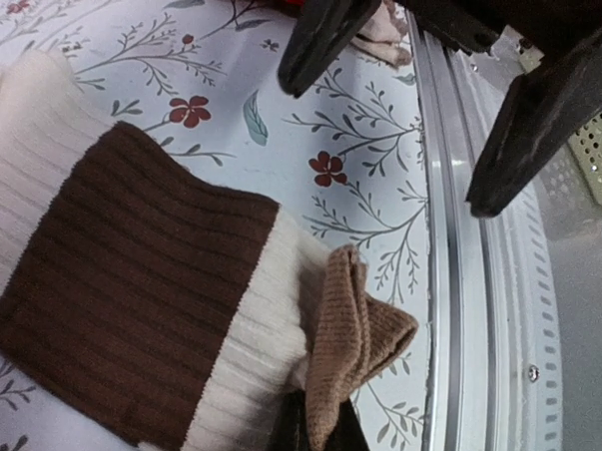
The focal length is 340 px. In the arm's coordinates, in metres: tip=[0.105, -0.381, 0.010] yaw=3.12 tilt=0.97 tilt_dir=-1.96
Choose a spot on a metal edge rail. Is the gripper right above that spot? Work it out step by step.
Metal edge rail: at (449, 249)
Where the gripper would land: (305, 405)
Offset right in the picture ≈ 0.080 m
Offset up in the picture ≈ 0.069 m
Picture right, in the arm's axes = (cos(yaw), sin(yaw)) = (cos(3.12), sin(3.12)) = (-1.000, 0.022)
Picture up, in the arm's axes = (-sin(yaw), cos(yaw)) = (-0.022, -1.000)
Move = offset right × picture right + offset up × picture up = 0.080 × (-1.000, 0.022) + 0.069 × (-0.022, -1.000) = (-0.082, -0.067) m
Target = tip + move = (0.105, -0.381) + (-0.082, -0.067) = (0.023, -0.448) m
Distance to move = √((-0.082)² + (-0.067)²) = 0.106 m
Lined up (within 0.02 m)? 0.106 ≥ 0.02, so no
